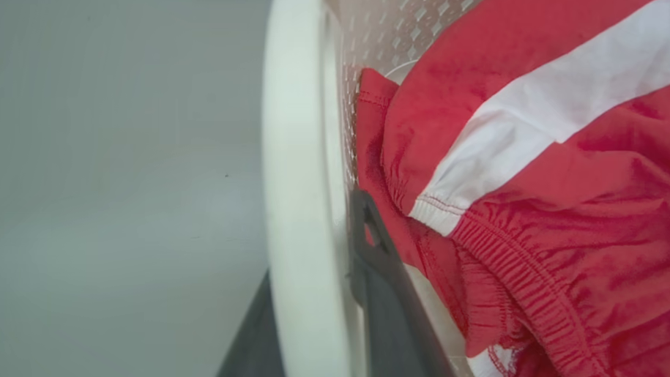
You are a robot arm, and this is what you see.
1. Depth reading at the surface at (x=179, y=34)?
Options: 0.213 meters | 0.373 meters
0.213 meters
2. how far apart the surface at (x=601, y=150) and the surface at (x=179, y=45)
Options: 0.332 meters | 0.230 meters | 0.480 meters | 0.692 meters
0.230 meters
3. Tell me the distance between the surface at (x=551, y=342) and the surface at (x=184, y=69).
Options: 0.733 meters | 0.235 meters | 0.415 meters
0.235 meters
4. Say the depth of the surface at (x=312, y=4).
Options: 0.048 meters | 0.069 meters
0.069 meters
